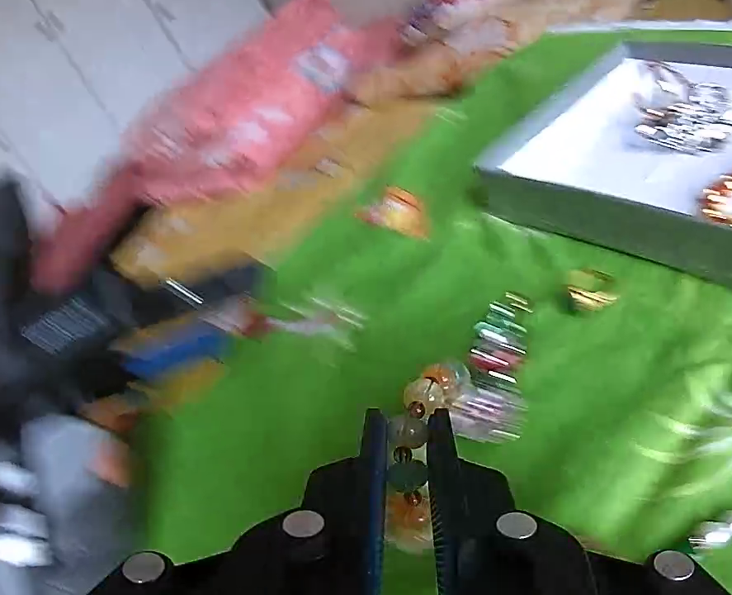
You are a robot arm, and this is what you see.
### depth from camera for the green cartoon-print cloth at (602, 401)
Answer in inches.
6.3 in.

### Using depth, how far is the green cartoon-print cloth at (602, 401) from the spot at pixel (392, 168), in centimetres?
25.4 cm.

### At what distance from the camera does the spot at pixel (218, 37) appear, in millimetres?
1977 mm.

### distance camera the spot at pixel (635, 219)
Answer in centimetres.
17.8 cm.

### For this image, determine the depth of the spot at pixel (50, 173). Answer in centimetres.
178.5 cm.

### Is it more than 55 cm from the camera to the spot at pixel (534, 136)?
No.

